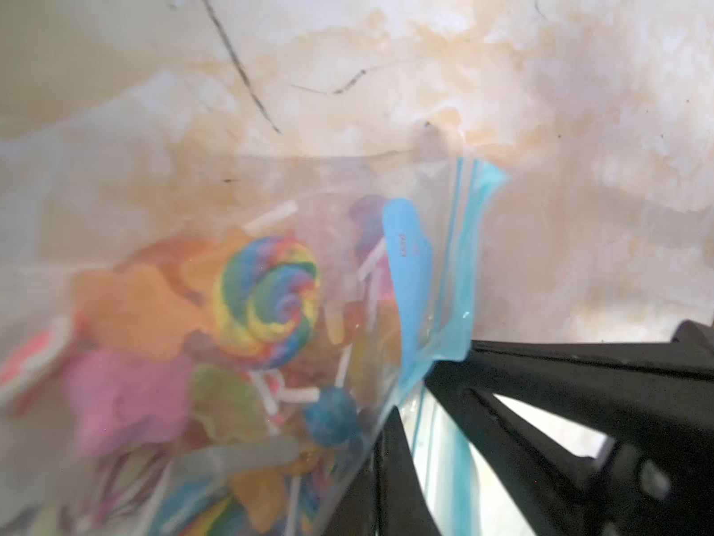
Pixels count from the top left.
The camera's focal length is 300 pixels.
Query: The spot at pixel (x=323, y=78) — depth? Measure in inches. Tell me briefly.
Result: From the lens, the spot at pixel (x=323, y=78) is about 3.3 inches away.
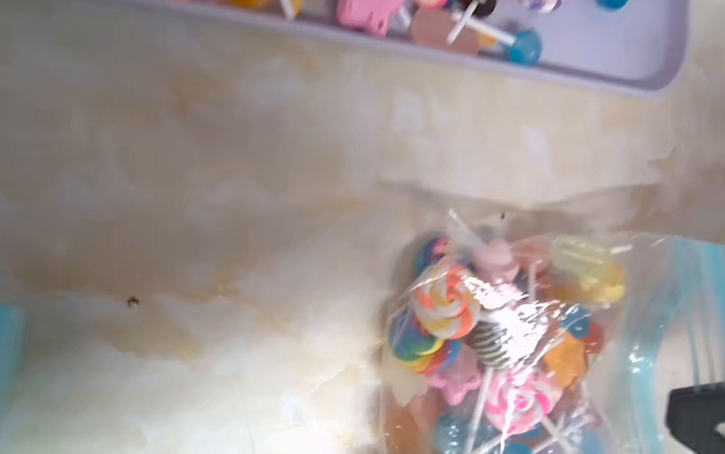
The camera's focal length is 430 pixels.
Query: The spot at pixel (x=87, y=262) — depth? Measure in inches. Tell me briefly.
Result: From the lens, the spot at pixel (x=87, y=262) is about 5.5 inches away.
